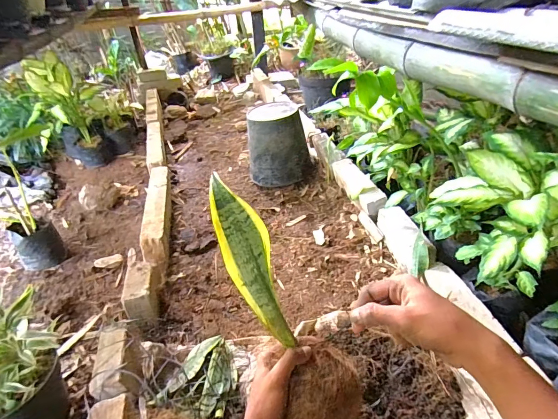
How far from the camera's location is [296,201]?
166.0 centimetres

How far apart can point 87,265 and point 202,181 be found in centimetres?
68.1

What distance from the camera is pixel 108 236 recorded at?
4.990 ft

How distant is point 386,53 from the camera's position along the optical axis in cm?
87.4

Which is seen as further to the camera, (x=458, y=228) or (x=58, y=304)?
(x=58, y=304)

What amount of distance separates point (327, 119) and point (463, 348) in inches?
79.97

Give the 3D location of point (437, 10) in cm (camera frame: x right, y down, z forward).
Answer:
(25.4, -32.0, 58.1)

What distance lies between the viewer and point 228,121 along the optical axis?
98.03 inches

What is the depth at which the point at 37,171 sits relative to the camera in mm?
2006

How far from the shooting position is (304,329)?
103.4cm

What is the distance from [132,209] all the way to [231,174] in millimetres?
498

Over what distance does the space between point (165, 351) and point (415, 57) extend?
916 millimetres

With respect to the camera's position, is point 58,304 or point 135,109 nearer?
point 58,304

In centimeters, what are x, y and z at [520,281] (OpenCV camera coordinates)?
(55.5, 16.4, 83.0)

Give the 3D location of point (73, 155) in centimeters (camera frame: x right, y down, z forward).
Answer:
(-123.5, -32.7, 217.7)

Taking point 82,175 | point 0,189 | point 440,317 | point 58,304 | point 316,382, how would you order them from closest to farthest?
point 440,317 < point 316,382 < point 58,304 < point 0,189 < point 82,175

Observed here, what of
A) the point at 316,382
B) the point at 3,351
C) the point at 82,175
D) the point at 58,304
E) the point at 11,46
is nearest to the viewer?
the point at 316,382

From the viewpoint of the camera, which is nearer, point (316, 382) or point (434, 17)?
point (316, 382)

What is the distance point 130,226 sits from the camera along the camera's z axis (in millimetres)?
1587

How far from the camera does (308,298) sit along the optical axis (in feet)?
3.795

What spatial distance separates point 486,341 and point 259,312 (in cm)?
24.7

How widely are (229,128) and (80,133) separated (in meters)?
0.879

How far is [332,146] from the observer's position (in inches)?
66.59
